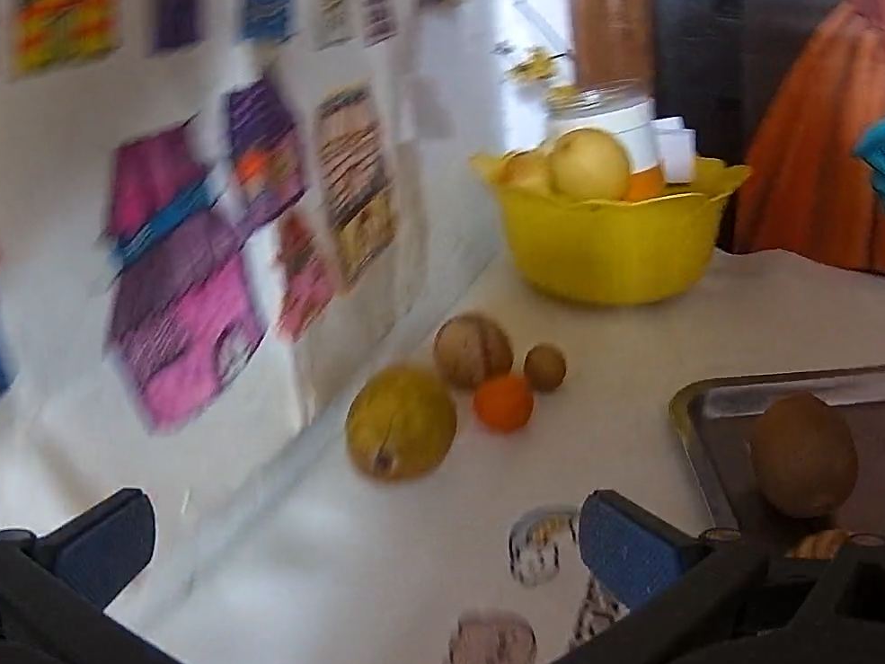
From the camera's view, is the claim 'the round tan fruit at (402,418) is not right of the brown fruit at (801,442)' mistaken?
no
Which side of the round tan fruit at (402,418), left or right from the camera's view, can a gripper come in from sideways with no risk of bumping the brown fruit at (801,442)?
left
